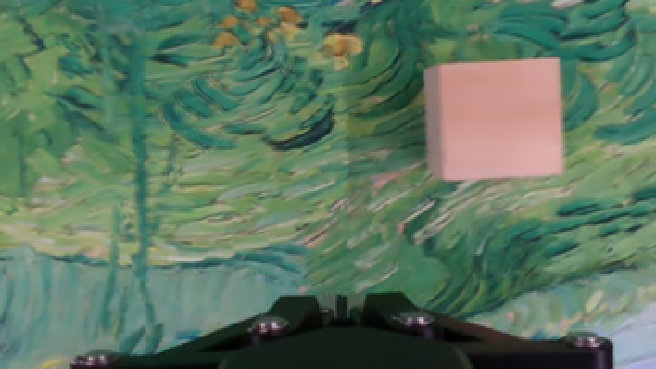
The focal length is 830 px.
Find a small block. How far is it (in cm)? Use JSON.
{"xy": [495, 101], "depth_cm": 42.0}
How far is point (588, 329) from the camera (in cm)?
48.1
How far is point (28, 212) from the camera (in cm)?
46.6
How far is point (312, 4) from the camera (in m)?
0.475
